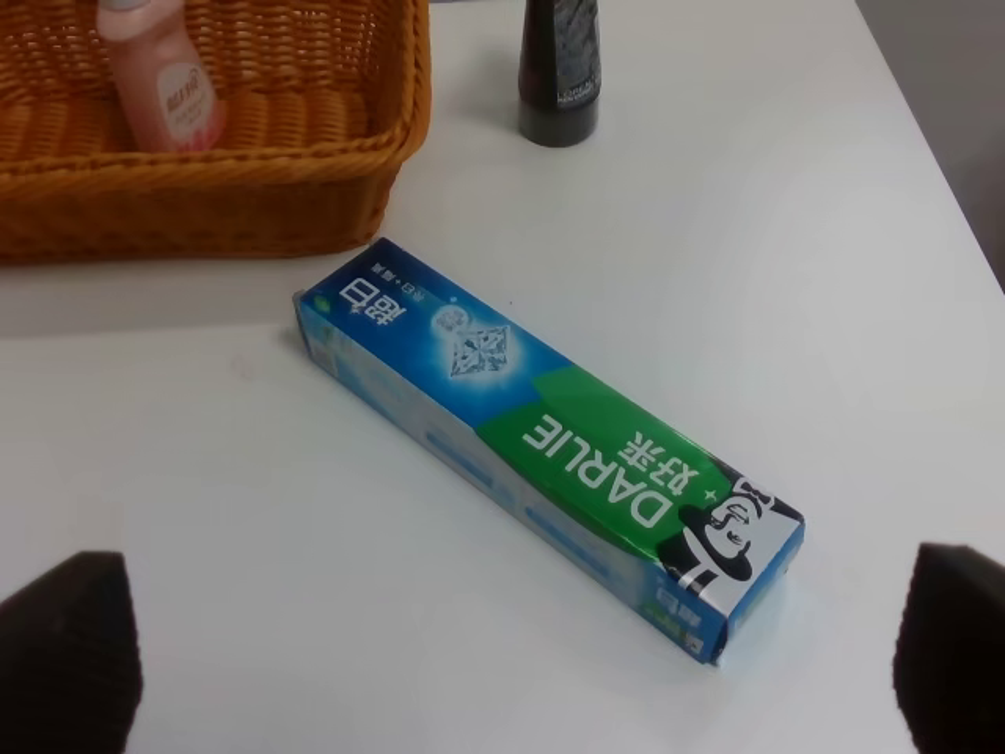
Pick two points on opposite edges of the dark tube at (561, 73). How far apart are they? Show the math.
Physical span ≈ 4.6 cm
Endpoints: (518, 73), (600, 73)
Span in pixels = 600 - 518 = 82 px
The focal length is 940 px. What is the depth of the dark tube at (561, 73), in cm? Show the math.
Depth = focal length · physical span / span in pixels = 940 · 4.6 / 82 = 52.7 cm
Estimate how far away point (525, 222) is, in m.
0.522
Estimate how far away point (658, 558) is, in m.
0.356
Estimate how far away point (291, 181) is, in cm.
42.3
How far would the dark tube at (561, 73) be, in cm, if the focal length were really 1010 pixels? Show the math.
Depth = focal length · physical span / span in pixels = 1010 · 4.6 / 82 = 56.7 cm
